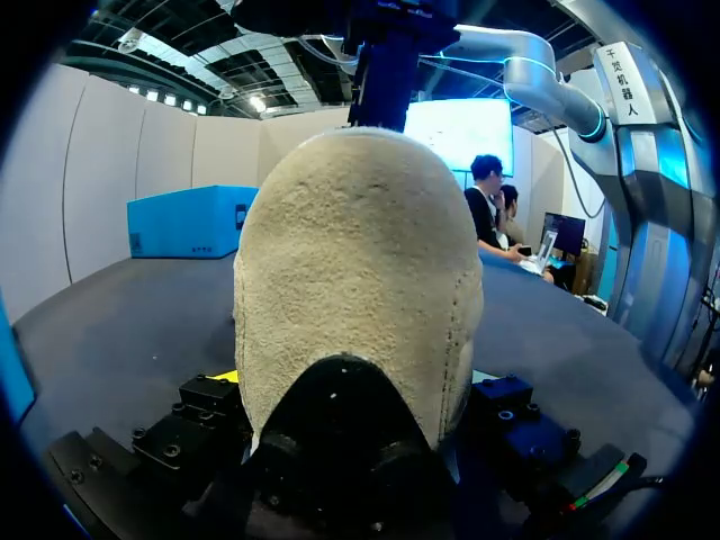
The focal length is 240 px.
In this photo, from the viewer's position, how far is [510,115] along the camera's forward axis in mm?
1223

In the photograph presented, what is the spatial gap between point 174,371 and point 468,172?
2.040 metres

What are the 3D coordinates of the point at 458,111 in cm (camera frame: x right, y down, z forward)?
(82.0, -133.3, 147.3)

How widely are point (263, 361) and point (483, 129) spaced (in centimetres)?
204.6

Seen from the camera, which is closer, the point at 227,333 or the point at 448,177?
the point at 448,177

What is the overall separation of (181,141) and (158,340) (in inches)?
103.87

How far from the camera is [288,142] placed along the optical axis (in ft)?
7.465

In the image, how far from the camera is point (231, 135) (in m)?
2.066

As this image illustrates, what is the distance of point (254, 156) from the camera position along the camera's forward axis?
2.358 meters

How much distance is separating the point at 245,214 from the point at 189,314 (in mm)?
367

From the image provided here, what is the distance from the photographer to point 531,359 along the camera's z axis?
0.152 m

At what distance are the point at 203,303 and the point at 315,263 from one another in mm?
237

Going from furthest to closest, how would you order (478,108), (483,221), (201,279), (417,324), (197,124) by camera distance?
(197,124)
(478,108)
(483,221)
(201,279)
(417,324)

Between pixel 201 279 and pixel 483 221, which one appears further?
pixel 483 221

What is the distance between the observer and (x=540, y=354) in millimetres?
156

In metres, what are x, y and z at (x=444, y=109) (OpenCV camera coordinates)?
(0.728, -1.385, 1.535)

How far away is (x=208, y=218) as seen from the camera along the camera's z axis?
37.4 centimetres

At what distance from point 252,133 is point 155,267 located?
2.654m

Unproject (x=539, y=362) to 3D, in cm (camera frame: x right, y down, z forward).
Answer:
(15.2, 7.3, 14.6)

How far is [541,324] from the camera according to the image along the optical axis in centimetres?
20.6

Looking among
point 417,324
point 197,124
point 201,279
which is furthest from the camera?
point 197,124

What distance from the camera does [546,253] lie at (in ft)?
3.506

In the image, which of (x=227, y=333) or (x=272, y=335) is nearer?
(x=272, y=335)
